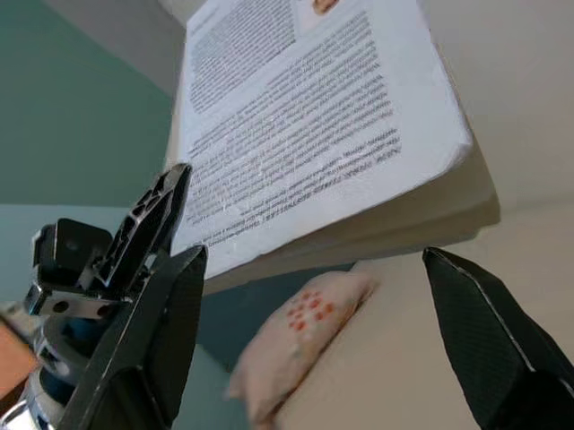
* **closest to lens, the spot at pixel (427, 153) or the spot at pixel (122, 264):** spot at pixel (427, 153)
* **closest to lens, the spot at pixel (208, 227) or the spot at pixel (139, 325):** spot at pixel (139, 325)
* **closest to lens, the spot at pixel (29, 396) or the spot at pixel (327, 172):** spot at pixel (327, 172)
